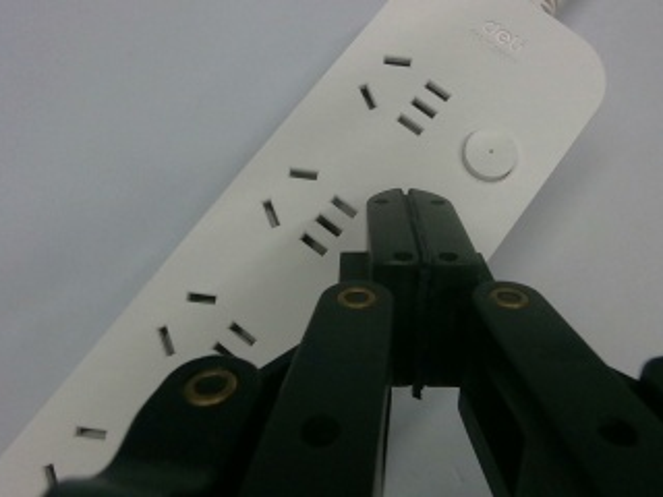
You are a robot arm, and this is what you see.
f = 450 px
1. The round switch is the destination. Which way should the power strip be pushed: left or right?
right
2. Is the round switch less than 3 cm in width? Yes or no?
yes
